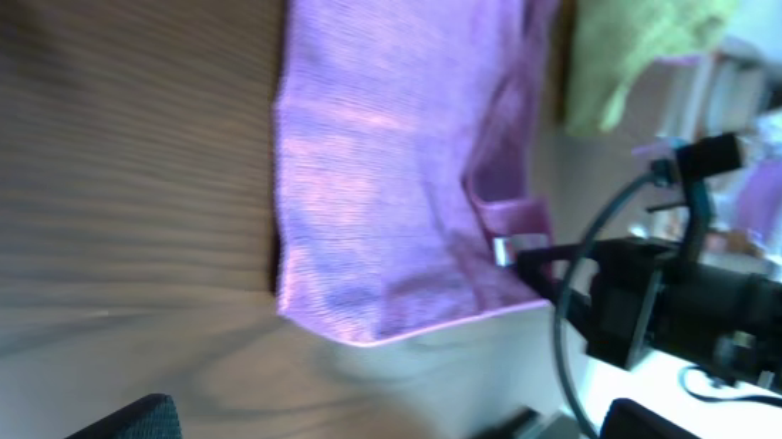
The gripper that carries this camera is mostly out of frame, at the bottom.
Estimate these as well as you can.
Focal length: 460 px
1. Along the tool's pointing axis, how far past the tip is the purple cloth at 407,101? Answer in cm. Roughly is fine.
23 cm
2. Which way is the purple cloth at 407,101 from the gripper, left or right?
Right
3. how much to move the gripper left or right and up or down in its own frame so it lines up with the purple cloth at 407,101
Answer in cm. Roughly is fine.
1 cm right / 3 cm up
